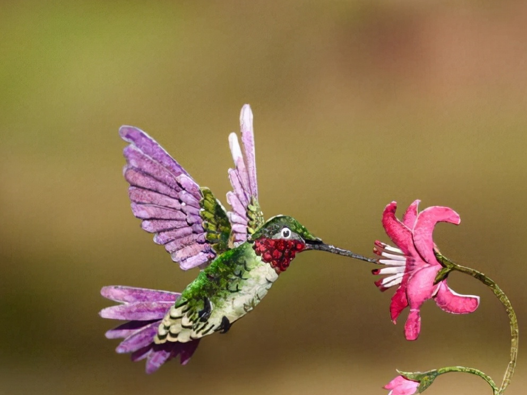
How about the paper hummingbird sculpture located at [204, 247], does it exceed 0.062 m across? no
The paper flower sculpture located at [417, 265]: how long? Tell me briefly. Around 0.017 m, longest side.
